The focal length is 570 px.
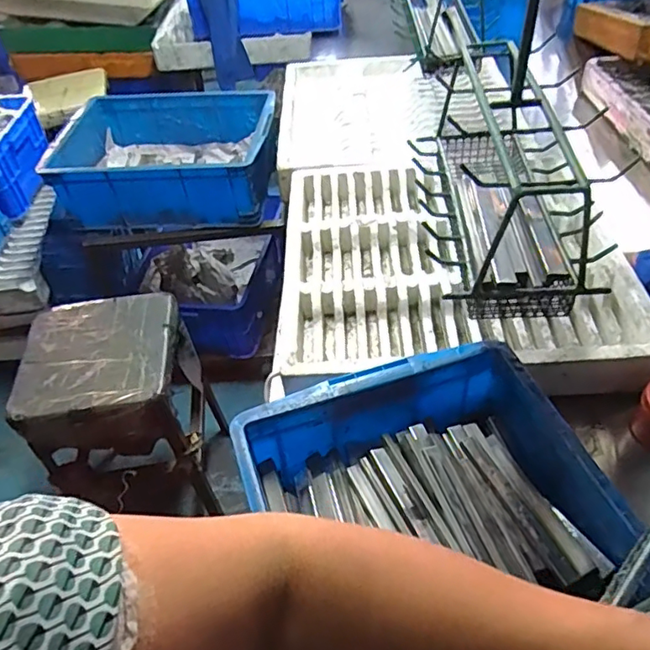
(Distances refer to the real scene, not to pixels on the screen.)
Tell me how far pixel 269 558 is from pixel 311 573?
0.062 ft

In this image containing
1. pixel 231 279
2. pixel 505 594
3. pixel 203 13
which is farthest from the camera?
pixel 203 13

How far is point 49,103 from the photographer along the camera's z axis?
1.87m

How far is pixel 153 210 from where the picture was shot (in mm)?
1271

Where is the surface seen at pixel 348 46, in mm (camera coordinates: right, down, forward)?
(78, -903, 1841)

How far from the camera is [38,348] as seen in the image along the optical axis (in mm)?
1063

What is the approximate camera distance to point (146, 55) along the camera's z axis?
6.531ft

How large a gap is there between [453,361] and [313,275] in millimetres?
396

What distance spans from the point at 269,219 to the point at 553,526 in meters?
0.90

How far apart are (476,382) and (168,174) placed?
80.6cm

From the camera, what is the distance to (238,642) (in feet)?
0.73

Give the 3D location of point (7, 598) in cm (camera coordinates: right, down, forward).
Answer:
(-9.2, 7.9, 16.4)

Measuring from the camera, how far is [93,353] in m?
1.06

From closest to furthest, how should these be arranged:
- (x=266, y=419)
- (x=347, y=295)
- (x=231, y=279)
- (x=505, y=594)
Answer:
1. (x=505, y=594)
2. (x=266, y=419)
3. (x=347, y=295)
4. (x=231, y=279)

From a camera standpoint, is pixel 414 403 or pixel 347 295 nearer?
pixel 414 403

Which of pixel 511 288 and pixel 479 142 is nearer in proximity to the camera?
pixel 511 288

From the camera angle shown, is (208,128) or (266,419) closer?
(266,419)

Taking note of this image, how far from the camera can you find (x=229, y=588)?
0.23 metres

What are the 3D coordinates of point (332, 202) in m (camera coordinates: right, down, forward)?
(0.016, -0.246, 1.143)

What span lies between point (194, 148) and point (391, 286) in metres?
0.83

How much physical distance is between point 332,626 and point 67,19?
224.5 cm

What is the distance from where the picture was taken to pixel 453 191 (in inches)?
25.88

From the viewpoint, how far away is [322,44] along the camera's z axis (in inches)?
73.19
